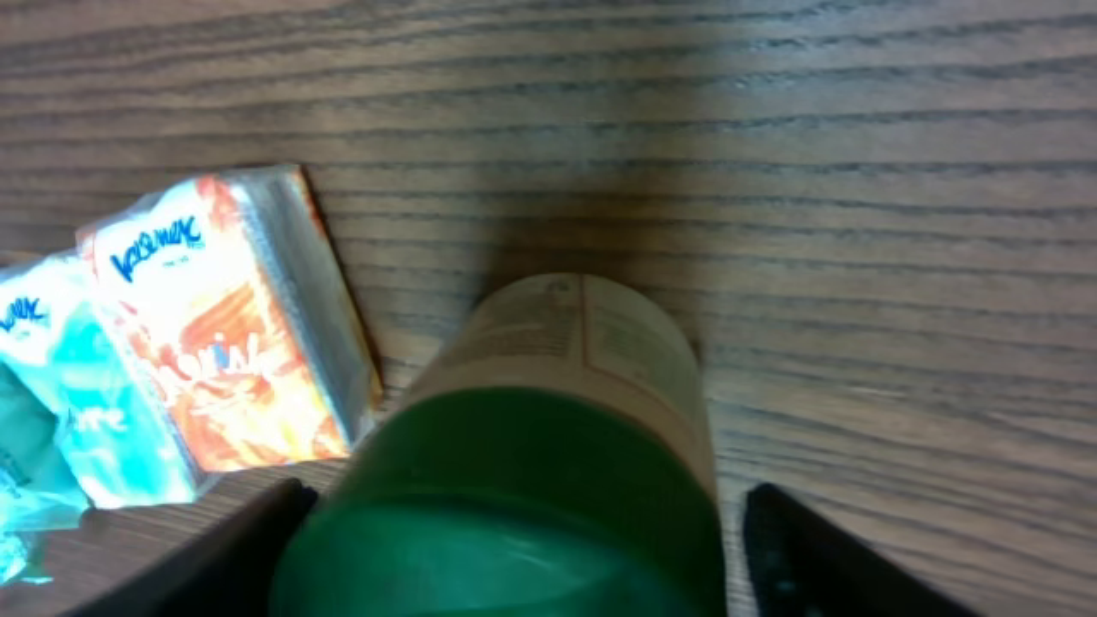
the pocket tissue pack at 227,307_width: 5.8 cm
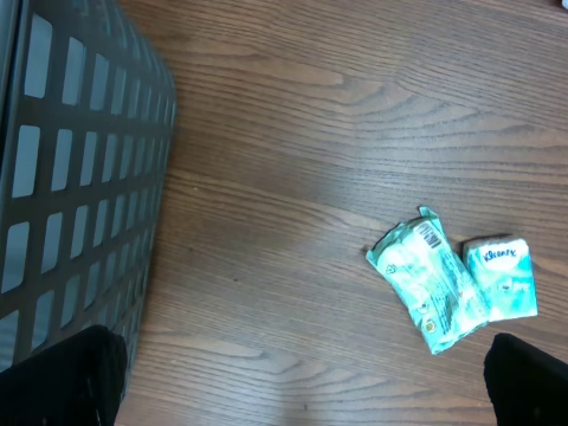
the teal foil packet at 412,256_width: 6.4 cm
